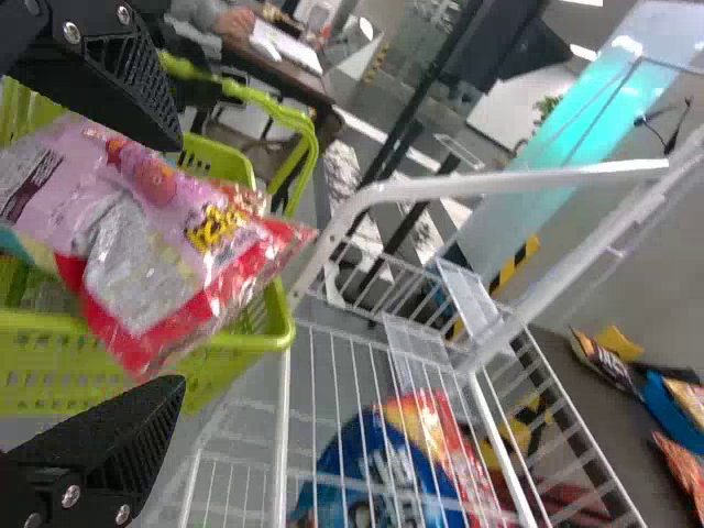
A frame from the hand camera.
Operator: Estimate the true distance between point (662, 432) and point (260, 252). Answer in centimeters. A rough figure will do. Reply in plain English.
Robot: The vector from point (662, 432) to point (260, 252) has a length of 128 cm.
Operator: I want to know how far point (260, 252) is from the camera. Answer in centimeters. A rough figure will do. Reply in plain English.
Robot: From where the picture was taken, point (260, 252) is about 30 cm away.
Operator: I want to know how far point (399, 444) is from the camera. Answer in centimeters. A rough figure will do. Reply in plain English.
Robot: The depth of point (399, 444) is 43 cm.
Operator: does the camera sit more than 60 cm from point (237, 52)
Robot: Yes
